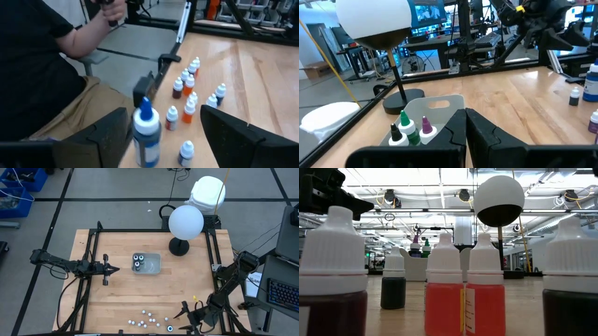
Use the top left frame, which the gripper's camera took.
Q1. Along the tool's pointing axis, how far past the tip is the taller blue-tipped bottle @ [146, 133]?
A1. 36 mm

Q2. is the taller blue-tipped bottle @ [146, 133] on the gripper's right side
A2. No

